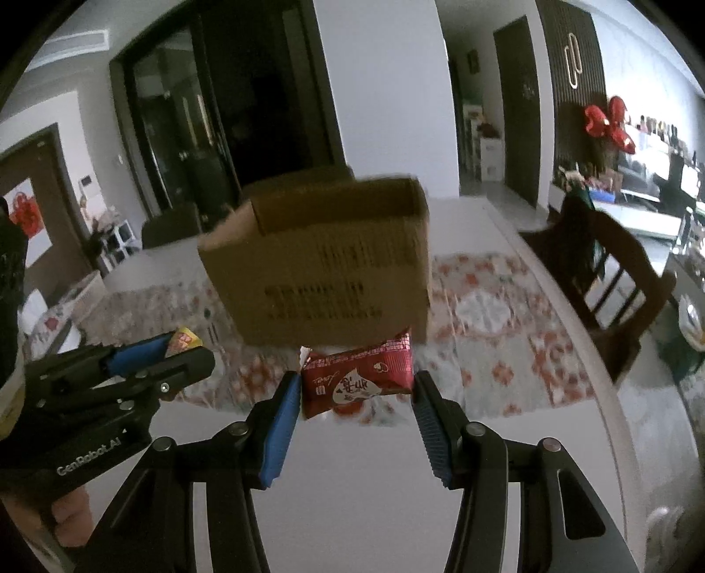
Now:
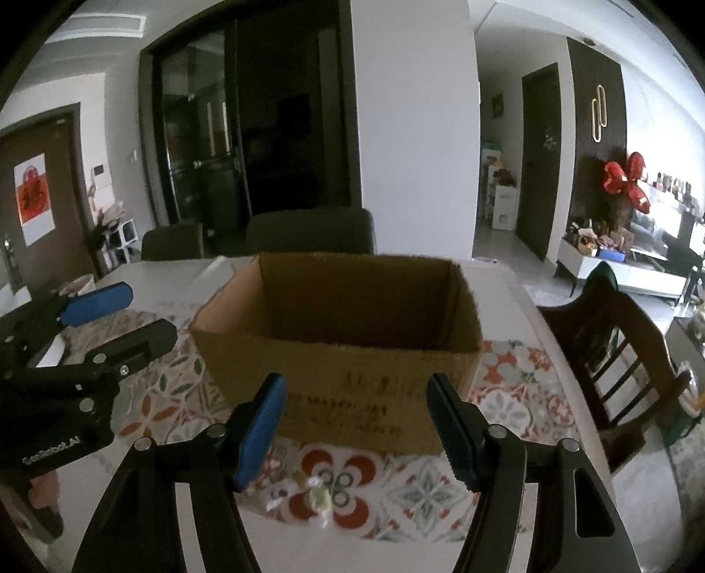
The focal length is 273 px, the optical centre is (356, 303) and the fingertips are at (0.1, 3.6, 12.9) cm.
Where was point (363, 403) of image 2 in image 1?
[342, 283]
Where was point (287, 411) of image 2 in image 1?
[283, 313]
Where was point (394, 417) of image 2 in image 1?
[371, 296]
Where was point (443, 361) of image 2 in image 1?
[395, 225]
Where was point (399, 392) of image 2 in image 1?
[369, 264]
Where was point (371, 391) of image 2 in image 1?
[346, 267]
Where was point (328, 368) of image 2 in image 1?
[309, 249]
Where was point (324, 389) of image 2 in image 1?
[309, 274]
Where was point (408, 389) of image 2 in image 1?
[376, 260]
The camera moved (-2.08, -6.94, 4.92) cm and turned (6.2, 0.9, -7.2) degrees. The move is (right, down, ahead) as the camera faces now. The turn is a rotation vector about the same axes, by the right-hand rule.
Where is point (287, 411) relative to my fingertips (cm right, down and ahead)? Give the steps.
Match in image 1: (283, 313)
Lens distortion: too large to triangulate
Estimated depth ≈ 22.9 cm
Right of the camera ≈ -6.4 cm
Down from the camera ≈ 9.9 cm
From the fingertips = (right, down, depth) - fingertips = (-6.4, 9.9, 22.9) - (0.1, 3.6, 12.9) = (-6.5, 6.3, 10.0) cm
Between the fingers? no
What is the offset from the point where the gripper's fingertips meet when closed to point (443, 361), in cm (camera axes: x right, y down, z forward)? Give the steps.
Match in image 1: (395, 225)
Lens distortion: small
With the camera's turn undone = (395, 225) rotated by (-6.2, -0.9, 7.2) degrees = (397, 261)
Shift in y = 261 - 361 = -100 px
Pixels from centre = 261 - 303 = -42 px
Depth = (focal length × move down - pixels from centre × move ahead) / shift = (273 × (-6.94) - (-42) × 4.92) / (-100) = (-1894.62 - (-206.64)) / (-100) = -1687.98 / (-100) = 16.9 cm
Right of the camera ≈ 5.7 cm
Down from the camera ≈ 3.8 cm
From the fingertips = (right, down, depth) - fingertips = (5.7, 3.8, 16.9) - (0.1, 3.6, 12.9) = (5.6, 0.2, 4.0) cm
Between the fingers? no
